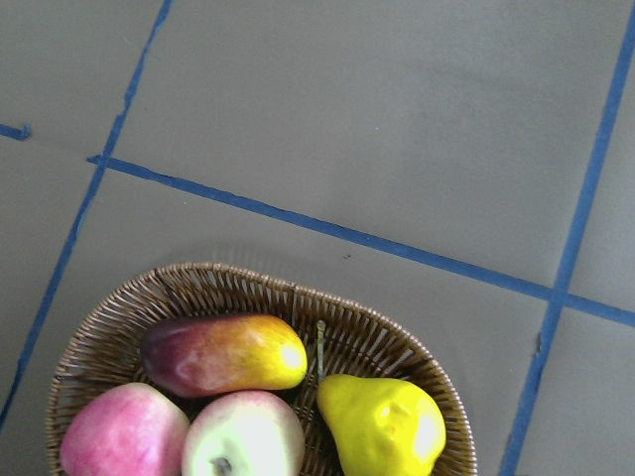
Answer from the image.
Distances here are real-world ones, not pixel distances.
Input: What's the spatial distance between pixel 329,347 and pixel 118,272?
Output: around 19.9 centimetres
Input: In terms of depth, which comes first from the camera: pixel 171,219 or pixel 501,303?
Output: pixel 501,303
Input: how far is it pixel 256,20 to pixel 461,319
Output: around 31.8 centimetres
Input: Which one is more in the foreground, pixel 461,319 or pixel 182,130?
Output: pixel 461,319
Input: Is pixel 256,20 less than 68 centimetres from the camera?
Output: yes
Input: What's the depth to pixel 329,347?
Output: around 35.3 centimetres
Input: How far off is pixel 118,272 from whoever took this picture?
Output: around 40.3 centimetres
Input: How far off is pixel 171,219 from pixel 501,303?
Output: around 28.2 centimetres
